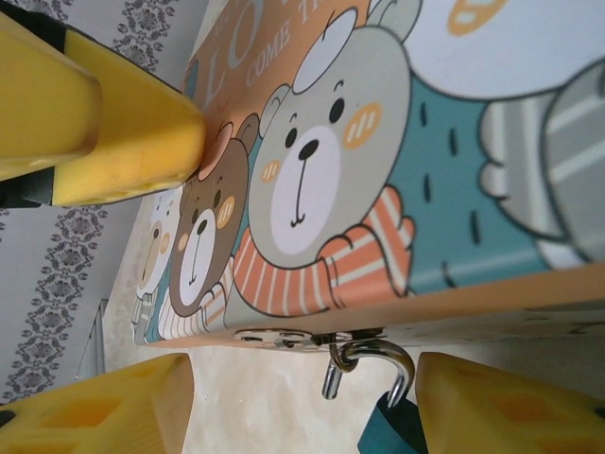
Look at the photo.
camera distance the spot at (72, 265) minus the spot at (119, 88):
53.1 centimetres
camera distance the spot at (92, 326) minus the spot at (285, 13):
59.1 centimetres
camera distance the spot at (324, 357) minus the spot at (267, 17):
5.5 centimetres
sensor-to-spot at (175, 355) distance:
8.7 centimetres
